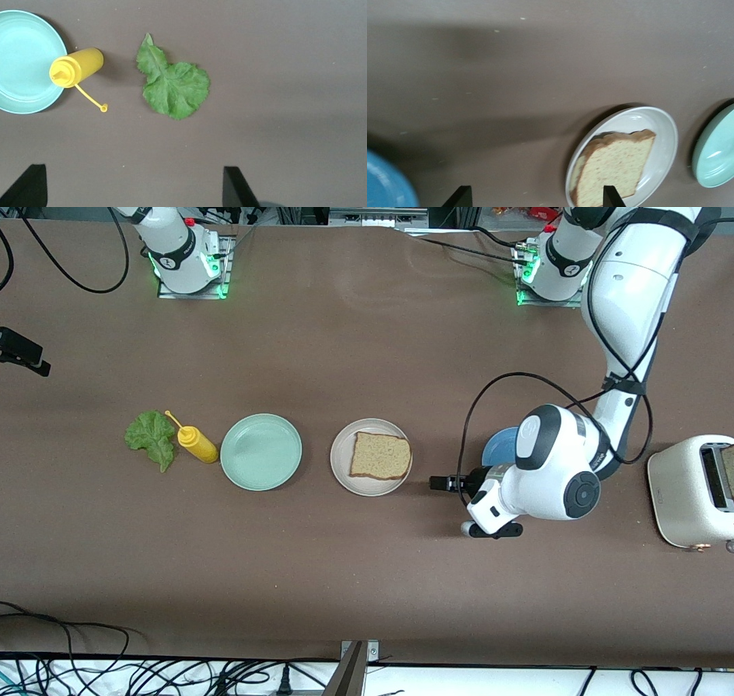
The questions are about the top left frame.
<question>How far sideways, vertically and forward or back is the yellow bottle at pixel (x=77, y=67) from the tool tip (centimeters)?</question>
<answer>10.3 cm left, 2.2 cm up, 28.0 cm forward</answer>
<question>What's the camera's distance to the green lettuce leaf at pixel (x=171, y=81) (centimeters)?</question>
<answer>~56.2 cm</answer>
<question>Find the left/right offset of the green lettuce leaf at pixel (x=171, y=81) relative to the tips of the gripper. Report lengths in centimeters.</question>
<answer>4.0 cm right</answer>
